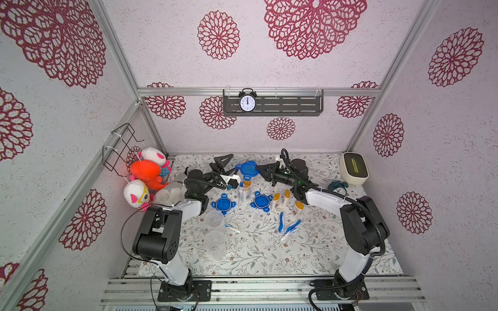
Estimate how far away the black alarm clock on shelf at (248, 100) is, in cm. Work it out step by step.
Actual span ~ 12.6 cm
Endpoints: (248, 87), (248, 112)
Apparent span = 112 - 87 = 25 px
Focal length ~ 190 px
Distance = focal length * actual span / apparent span = 190 * 12.6 / 25 = 95.8 cm
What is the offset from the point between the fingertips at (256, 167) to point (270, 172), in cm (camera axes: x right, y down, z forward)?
5.4, 2.1, -8.0
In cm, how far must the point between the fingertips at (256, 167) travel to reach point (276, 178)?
11.1
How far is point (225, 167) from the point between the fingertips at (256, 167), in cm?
15.3
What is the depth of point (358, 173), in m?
1.06
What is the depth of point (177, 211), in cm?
51.0
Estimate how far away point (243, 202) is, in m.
1.02
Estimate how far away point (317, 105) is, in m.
0.96
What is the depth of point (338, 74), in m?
0.91
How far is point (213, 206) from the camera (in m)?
0.99
